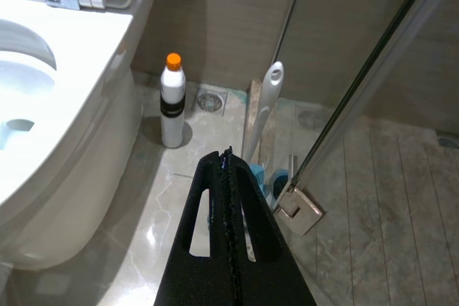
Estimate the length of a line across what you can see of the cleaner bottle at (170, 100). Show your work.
Actual size ≈ 5.9 cm
Opposite edges: (160, 100), (185, 100)
Size in pixels = 185 - 160 = 25 px
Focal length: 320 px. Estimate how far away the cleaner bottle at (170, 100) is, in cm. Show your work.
Depth = focal length · actual size / size in pixels = 320 · 5.9 / 25 = 75.5 cm
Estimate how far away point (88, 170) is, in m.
0.683
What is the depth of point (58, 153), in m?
0.414
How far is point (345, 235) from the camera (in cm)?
76.9
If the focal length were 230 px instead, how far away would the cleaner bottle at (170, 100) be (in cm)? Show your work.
Depth = focal length · actual size / size in pixels = 230 · 5.9 / 25 = 54.3 cm
